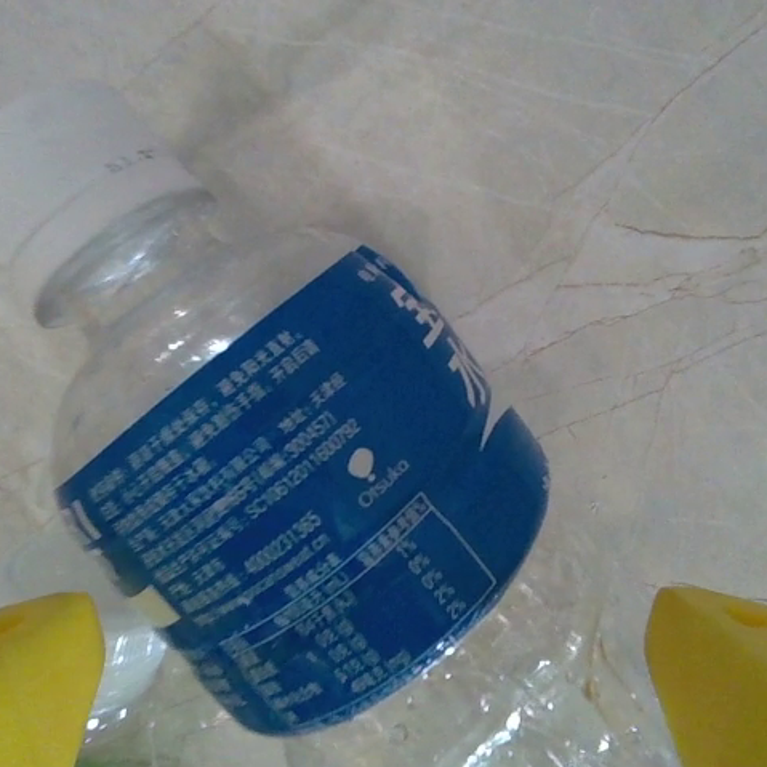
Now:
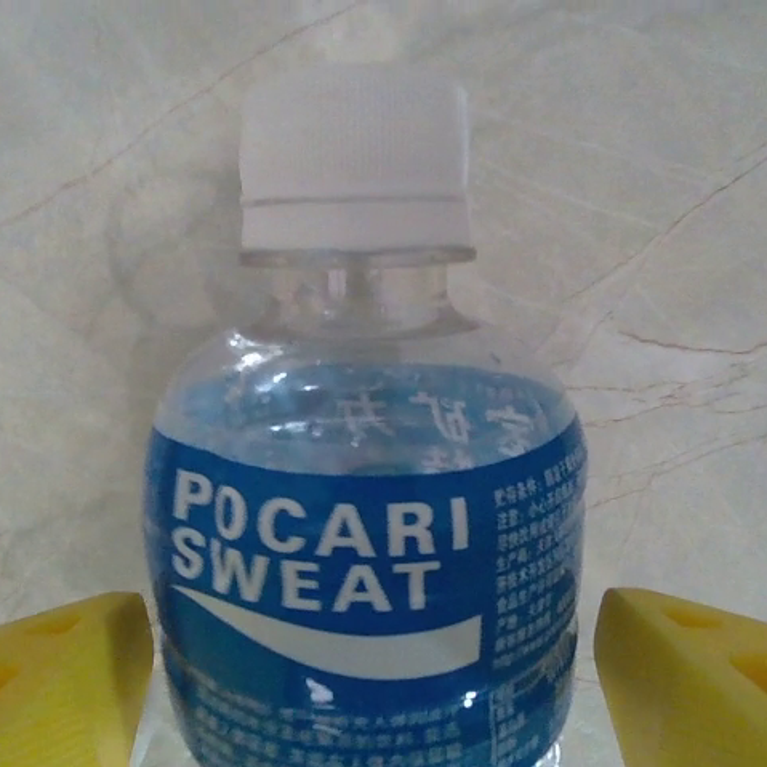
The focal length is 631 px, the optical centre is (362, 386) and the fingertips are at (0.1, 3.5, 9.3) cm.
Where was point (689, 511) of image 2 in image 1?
[714, 412]
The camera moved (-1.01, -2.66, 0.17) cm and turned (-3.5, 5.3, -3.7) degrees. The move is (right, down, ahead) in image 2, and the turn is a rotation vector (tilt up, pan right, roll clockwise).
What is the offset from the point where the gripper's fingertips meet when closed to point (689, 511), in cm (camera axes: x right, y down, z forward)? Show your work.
Match in image 1: (714, 412)
Lens distortion: small
Corrected for the turn = (714, 412) rotated by (3.5, -5.3, 3.7) degrees = (640, 393)
Parallax in y = 393 − 511 = -118 px
Pixels from centre = 393 − 386 = 7 px
Depth = (focal length × move down − pixels from centre × move ahead) ÷ parallax = (631 × (-2.66) − 7 × 0.17) ÷ (-118) = (-1678.46 − 1.19) ÷ (-118) = -1679.65 ÷ (-118) = 14.2 cm
Right of the camera = (x − centre x) × depth ÷ focal length = (689 − 362) × 14.2 ÷ 631 = 7.4 cm
Down from the camera = (y − centre y) × depth ÷ focal length = (511 − 386) × 14.2 ÷ 631 = 2.8 cm
From the fingertips = (right, down, depth) − fingertips = (7.4, 2.8, 14.2) − (0.1, 3.5, 9.3) = (7.3, -0.7, 4.9) cm
Between the fingers? no
